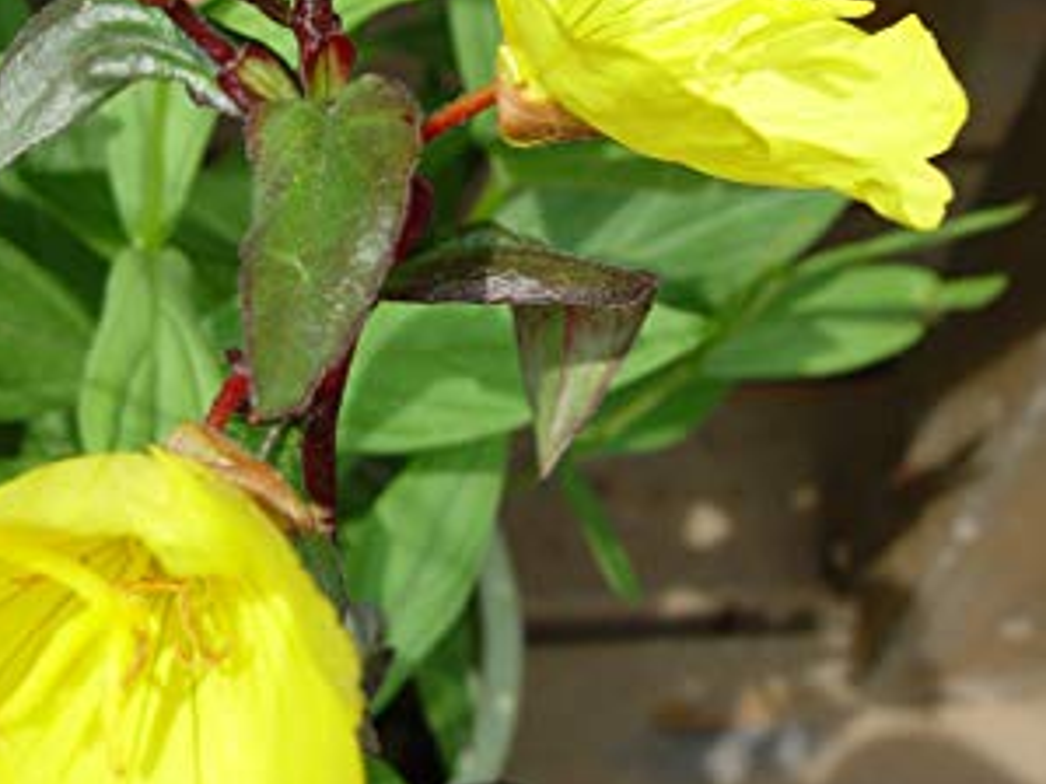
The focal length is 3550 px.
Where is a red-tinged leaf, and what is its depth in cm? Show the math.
Location: (320, 229)
Edge pixels: (267, 418), (362, 78)
Apparent size = √((362 − 267)² + (418 − 78)²) = 353 px
Physical size ≈ 2.4 cm
Distance = focal length × physical size / apparent size = 3550 × 2.4 / 353 = 24.1 cm
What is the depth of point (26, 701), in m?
0.252
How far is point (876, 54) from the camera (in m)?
0.244
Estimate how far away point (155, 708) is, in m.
0.257
